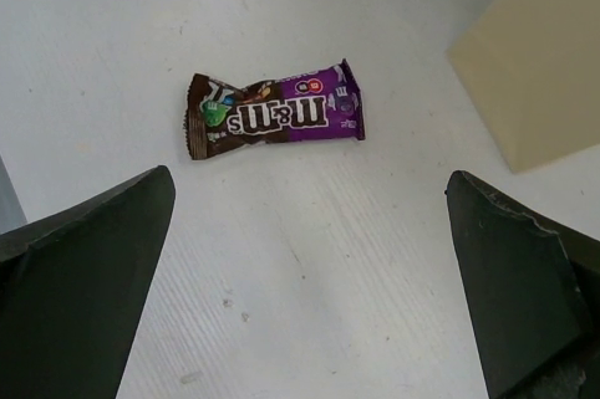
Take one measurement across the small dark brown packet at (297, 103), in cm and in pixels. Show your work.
True size: about 12.6 cm
Edges: (186, 118), (360, 96)
Size in pixels = sqrt((360 - 186)^2 + (118 - 96)^2) = 175 px
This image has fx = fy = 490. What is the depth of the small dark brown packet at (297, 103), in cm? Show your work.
Distance = focal length * true size / size in pixels = 490 * 12.6 / 175 = 35.3 cm
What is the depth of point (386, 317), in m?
0.34
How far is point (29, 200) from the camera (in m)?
0.34
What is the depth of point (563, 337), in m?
0.08
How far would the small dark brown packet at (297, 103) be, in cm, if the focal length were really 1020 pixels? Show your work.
Distance = focal length * true size / size in pixels = 1020 * 12.6 / 175 = 73.4 cm
